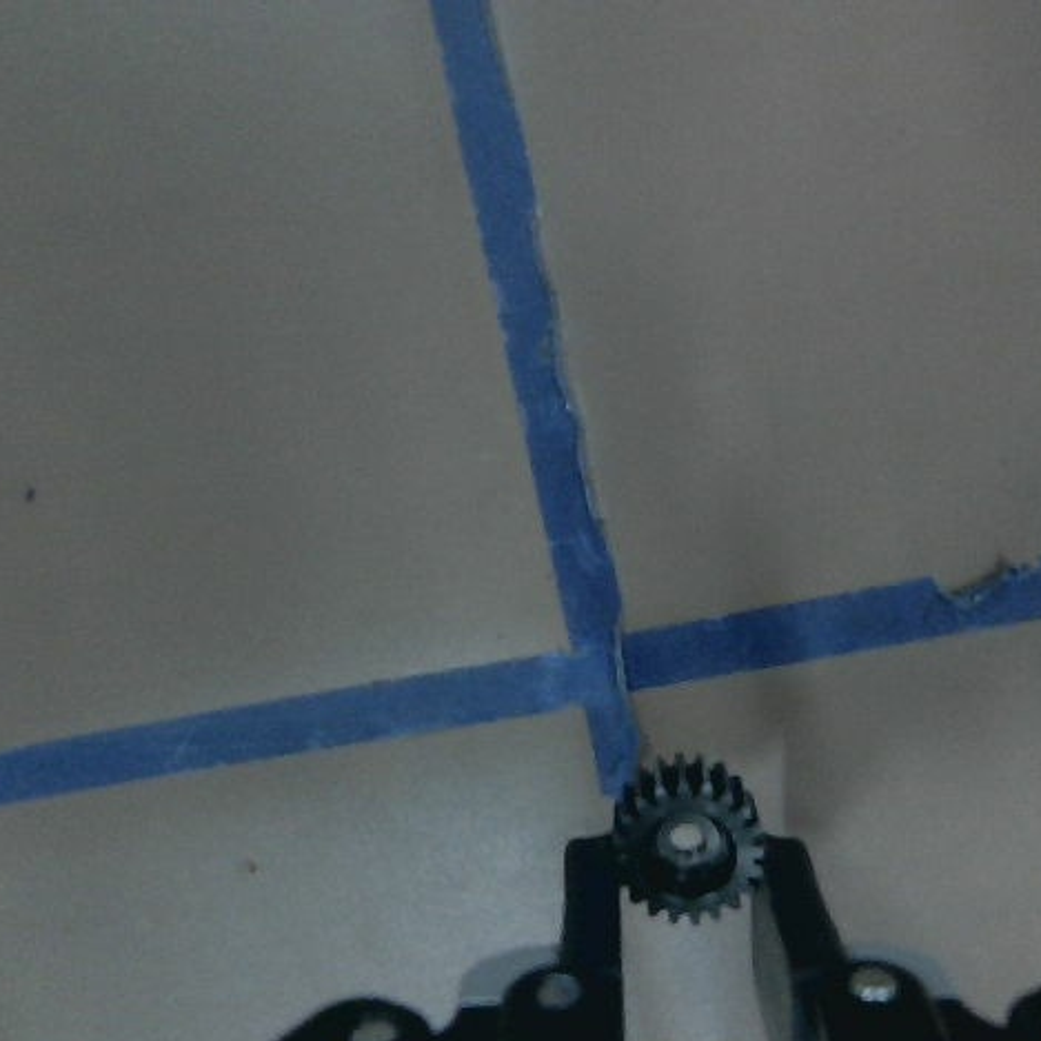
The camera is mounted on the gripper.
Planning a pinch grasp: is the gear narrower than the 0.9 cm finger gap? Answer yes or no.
No

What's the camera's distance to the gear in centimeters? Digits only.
15.4

